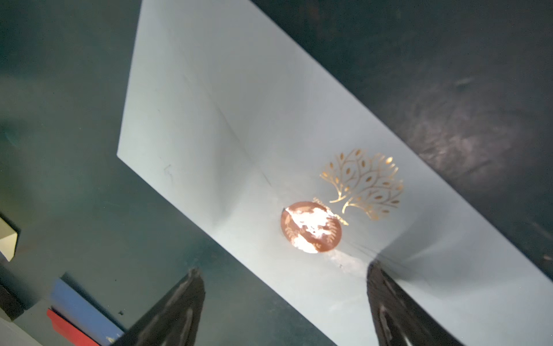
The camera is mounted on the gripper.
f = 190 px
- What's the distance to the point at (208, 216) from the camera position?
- 11.7 centimeters
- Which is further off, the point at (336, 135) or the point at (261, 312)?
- the point at (261, 312)
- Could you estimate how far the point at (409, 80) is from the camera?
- 6.2 centimeters
